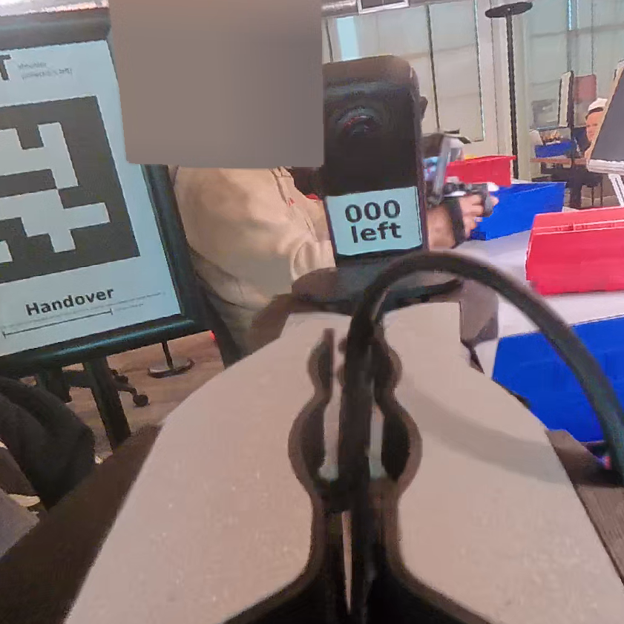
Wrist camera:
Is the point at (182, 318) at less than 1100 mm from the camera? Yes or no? Yes
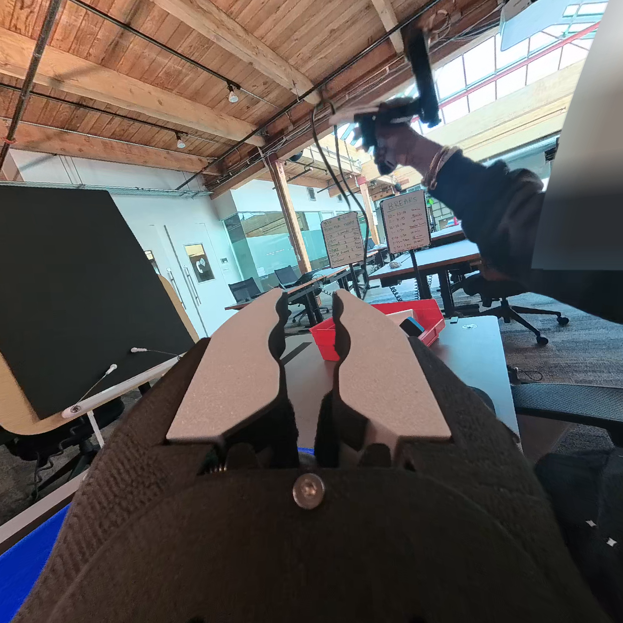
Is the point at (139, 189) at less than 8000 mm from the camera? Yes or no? Yes
